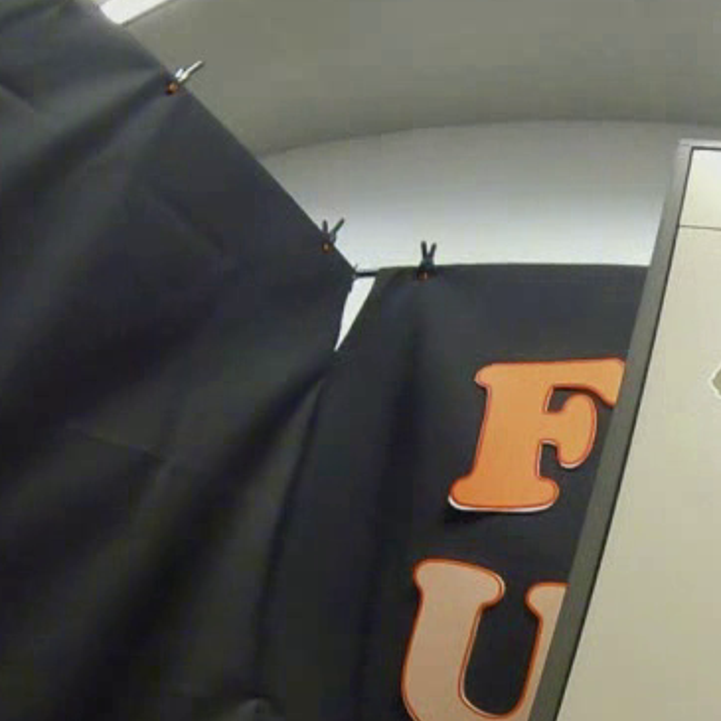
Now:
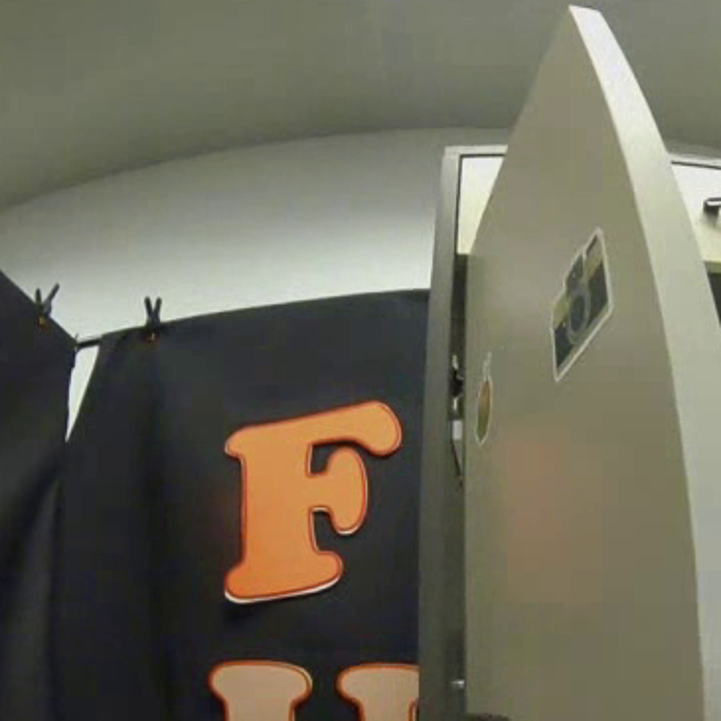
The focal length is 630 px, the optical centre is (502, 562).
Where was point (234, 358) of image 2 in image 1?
[493, 304]
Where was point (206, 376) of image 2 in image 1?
[467, 315]
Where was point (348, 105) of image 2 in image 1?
[617, 87]
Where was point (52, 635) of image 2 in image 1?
[282, 510]
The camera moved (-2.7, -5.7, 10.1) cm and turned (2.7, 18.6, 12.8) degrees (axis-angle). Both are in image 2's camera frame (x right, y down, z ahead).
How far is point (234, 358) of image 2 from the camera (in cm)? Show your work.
Match in image 1: (493, 304)
Lens distortion: too large to triangulate
Depth ≈ 91.5 cm
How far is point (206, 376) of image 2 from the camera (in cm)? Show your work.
Match in image 1: (467, 315)
Lens distortion: too large to triangulate
Depth ≈ 90.8 cm
